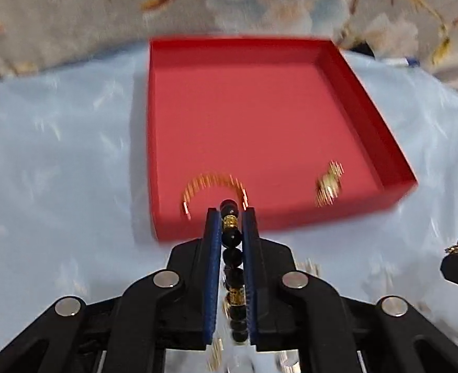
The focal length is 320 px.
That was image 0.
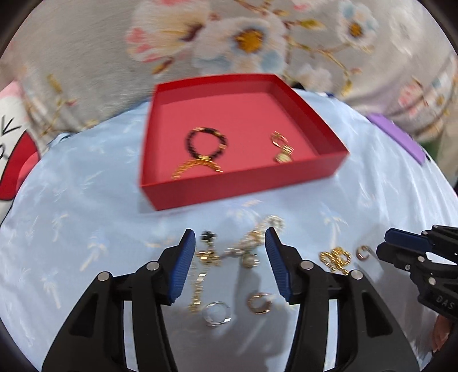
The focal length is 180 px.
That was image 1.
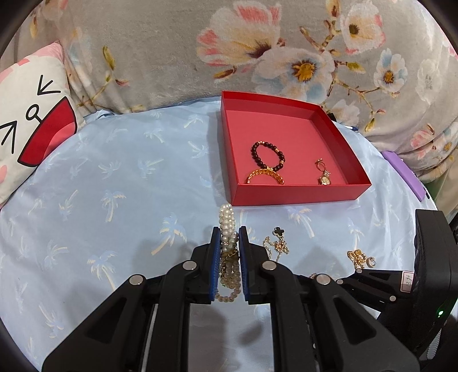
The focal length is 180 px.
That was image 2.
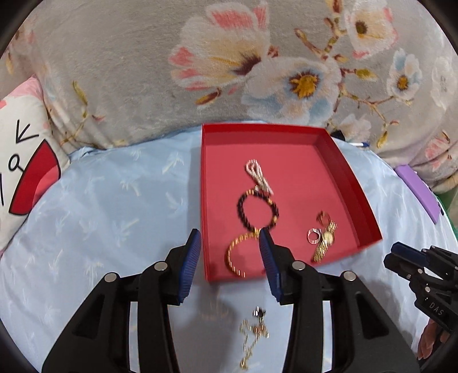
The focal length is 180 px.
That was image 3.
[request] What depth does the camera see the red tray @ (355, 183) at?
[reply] 23.2 centimeters
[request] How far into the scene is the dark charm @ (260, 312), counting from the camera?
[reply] 15.6 centimeters
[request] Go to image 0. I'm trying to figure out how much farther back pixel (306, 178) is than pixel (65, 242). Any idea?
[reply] 6.7 centimeters
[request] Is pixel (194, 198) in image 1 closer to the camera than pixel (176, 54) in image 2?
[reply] yes
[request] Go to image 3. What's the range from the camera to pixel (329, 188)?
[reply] 27.5 centimeters
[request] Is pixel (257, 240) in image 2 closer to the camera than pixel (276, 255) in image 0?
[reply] no
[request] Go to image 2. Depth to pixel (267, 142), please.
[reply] 30.6 centimeters
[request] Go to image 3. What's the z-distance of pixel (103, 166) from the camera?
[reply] 29.3 centimeters
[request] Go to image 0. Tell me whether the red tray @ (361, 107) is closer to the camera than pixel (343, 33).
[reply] yes
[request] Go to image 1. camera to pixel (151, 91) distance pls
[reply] 34.4 centimeters
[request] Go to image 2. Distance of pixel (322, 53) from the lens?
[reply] 28.9 centimeters
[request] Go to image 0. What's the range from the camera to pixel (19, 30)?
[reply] 35.6 centimeters
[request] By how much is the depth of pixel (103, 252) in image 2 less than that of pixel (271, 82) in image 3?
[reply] 14.1 centimeters
